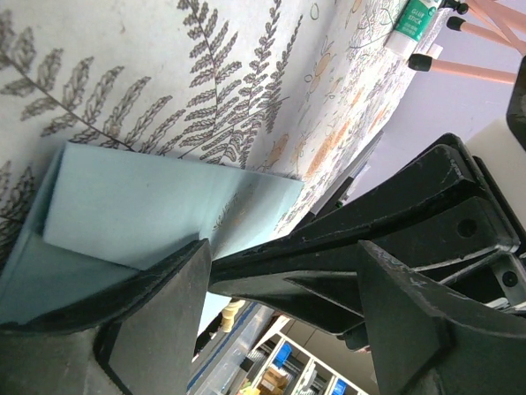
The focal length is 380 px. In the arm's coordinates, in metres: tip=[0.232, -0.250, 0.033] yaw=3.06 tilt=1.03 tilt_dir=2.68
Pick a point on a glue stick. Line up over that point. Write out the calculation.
Glue stick: pixel (421, 8)
Spot straight below the gripper: (223, 212)
Offset right in the picture: about 0.197 m
Offset up in the picture: about -0.042 m, ignoring height (the point only appears above the landing spot because of the viewpoint)
Picture right, in the arm's axes = (cos(yaw), sin(yaw)) = (cos(3.06), sin(3.06)) = (-0.997, 0.082)
Picture up, in the arm's axes = (-sin(yaw), cos(yaw)) = (-0.082, -0.997)
Move = offset right * picture right + offset up * picture up = 0.197 * (-0.997, 0.082) + (-0.042) * (-0.082, -0.997) = (-0.193, 0.058) m
Target = tip + move = (0.232, -0.250) + (-0.193, 0.058) = (0.039, -0.192) m
Distance to move = sqrt((-0.193)^2 + 0.058^2) = 0.202 m
Lined up already (within 0.02 m)? 0.202 >= 0.02, so no
